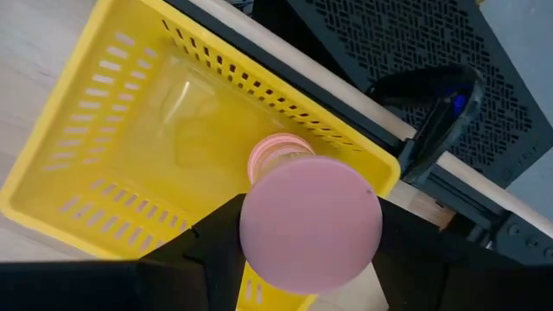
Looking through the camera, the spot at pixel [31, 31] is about 14 centimetres away.
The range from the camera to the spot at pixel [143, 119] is 16 centimetres.
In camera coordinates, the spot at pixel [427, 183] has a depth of 17 centimetres.
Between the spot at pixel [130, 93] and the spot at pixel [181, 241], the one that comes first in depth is the spot at pixel [181, 241].
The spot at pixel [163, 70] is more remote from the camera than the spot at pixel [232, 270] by 8 centimetres.
